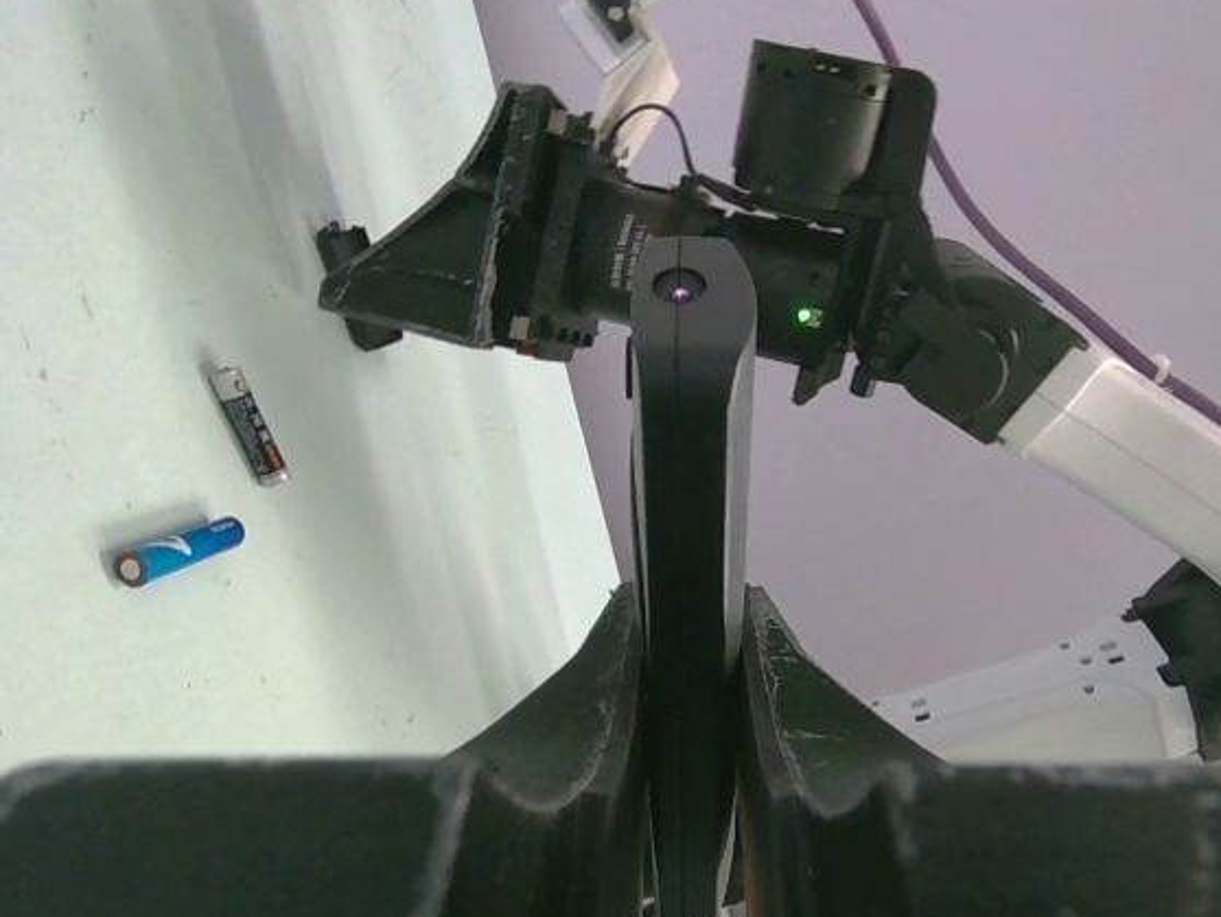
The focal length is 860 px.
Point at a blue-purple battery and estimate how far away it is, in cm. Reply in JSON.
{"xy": [143, 563], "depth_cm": 23.2}
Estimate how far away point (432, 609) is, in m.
0.401
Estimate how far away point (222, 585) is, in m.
0.270
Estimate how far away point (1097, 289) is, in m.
0.743
